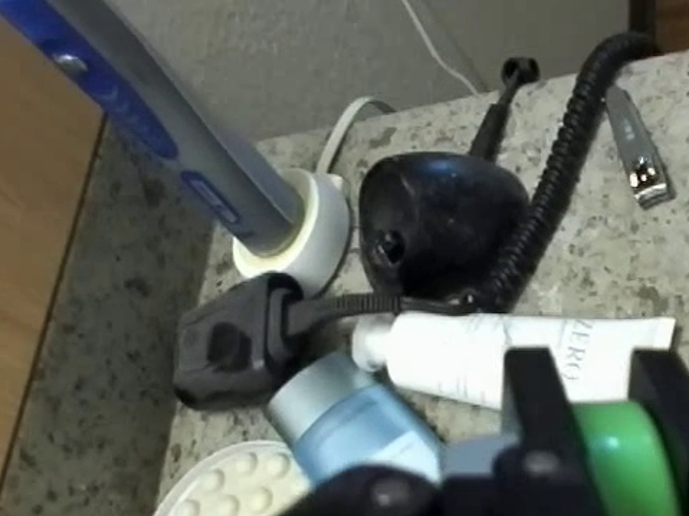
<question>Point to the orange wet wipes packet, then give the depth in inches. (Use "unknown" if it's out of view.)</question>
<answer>unknown</answer>
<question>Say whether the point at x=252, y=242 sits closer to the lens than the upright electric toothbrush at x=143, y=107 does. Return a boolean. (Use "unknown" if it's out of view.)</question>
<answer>False</answer>
